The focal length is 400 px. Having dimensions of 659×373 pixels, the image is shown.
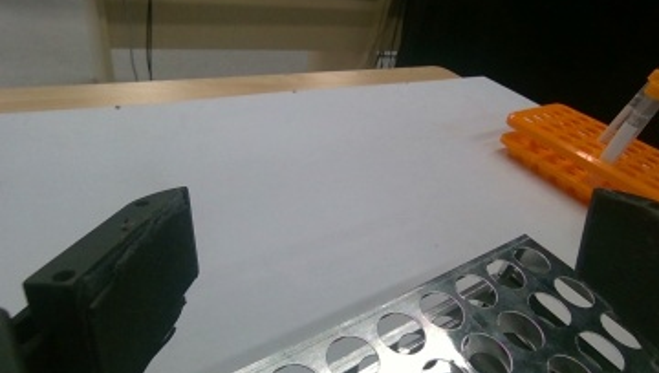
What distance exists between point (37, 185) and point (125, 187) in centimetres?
5.5

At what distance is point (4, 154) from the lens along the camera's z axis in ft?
1.009

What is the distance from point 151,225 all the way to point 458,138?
45.3 cm

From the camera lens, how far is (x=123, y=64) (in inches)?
58.19

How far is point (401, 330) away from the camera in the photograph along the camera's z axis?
0.148 metres

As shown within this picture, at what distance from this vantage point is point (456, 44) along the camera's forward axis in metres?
1.522

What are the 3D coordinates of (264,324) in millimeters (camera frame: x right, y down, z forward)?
(-37, 79, 226)

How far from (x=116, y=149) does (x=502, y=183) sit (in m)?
0.366

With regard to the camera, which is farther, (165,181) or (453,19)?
(453,19)

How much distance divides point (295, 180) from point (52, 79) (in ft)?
6.617

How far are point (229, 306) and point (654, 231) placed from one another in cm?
20.8

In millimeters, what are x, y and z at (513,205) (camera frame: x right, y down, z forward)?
(177, 19, 375)

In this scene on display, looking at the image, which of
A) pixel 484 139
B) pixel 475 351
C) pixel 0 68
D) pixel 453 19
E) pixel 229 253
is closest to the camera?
pixel 475 351

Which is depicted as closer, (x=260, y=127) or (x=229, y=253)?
(x=229, y=253)

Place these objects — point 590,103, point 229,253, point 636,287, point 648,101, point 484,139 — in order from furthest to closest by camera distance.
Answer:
1. point 590,103
2. point 484,139
3. point 648,101
4. point 229,253
5. point 636,287

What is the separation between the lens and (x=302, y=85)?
0.582 meters

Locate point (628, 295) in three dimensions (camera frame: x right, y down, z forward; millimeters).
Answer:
(62, 23, 79)

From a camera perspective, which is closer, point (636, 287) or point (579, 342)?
point (636, 287)

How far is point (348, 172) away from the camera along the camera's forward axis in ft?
1.226

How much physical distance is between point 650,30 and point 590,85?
185mm

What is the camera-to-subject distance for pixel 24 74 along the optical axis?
6.112ft

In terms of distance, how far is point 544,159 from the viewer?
423 mm

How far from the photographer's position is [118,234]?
7.0cm
